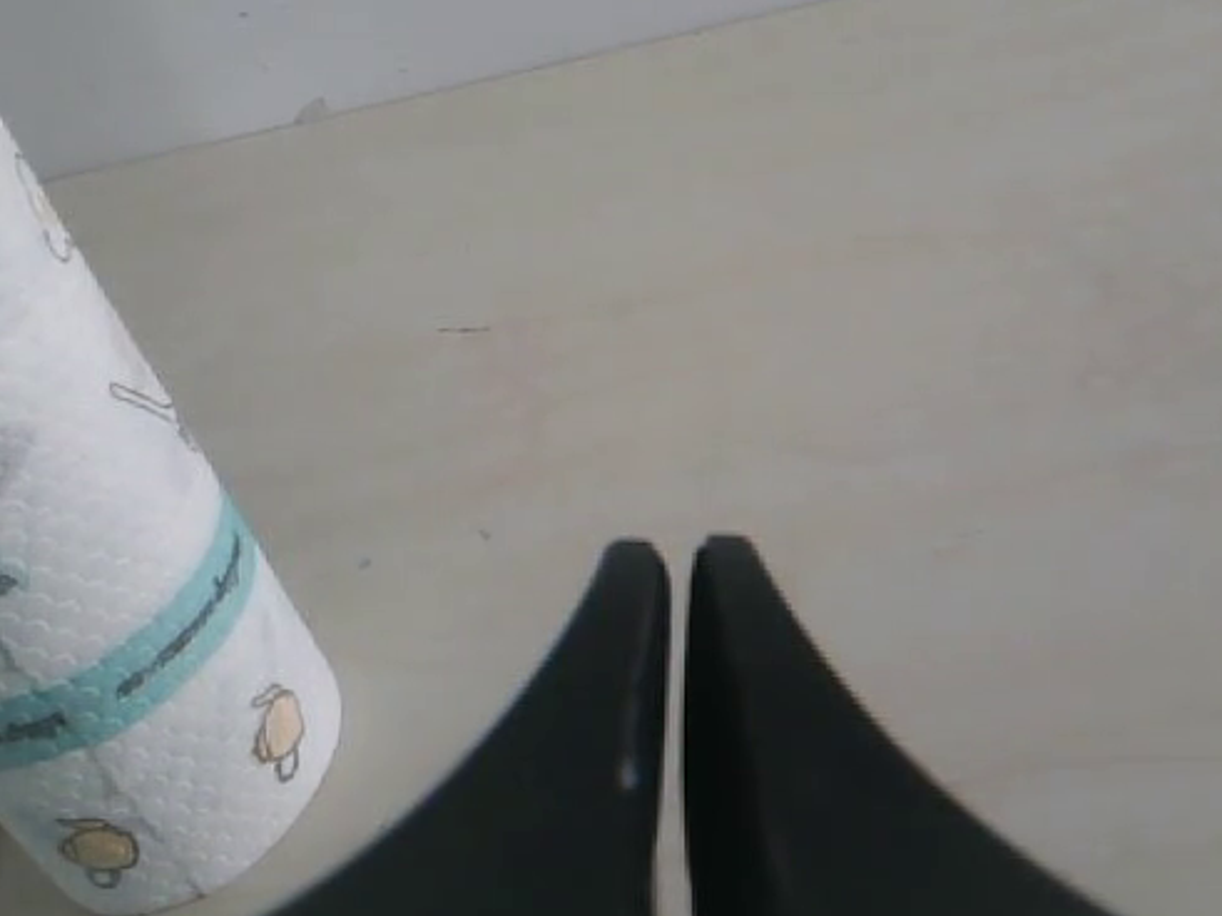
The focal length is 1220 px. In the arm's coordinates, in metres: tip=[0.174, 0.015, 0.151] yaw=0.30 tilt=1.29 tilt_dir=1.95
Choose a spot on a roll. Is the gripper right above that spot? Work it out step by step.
Roll: at (73, 650)
Spot straight below the gripper: below the picture
Offset right in the picture ~ -0.156 m
Offset up in the picture ~ 0.090 m
Picture right, in the arm's axes = (cos(yaw), sin(yaw)) = (cos(0.30), sin(0.30)) = (0.955, 0.296)
Picture up, in the arm's axes = (-sin(yaw), cos(yaw)) = (-0.296, 0.955)
Move = offset right * picture right + offset up * picture up = -0.156 * (0.955, 0.296) + 0.090 * (-0.296, 0.955) = (-0.176, 0.040) m
Goal = tip + move = (0.174, 0.015) + (-0.176, 0.040) = (-0.002, 0.055) m
Distance to move = sqrt((-0.176)**2 + 0.040**2) = 0.180 m
Lined up (within 0.02 m)? 0.180 >= 0.02, so no
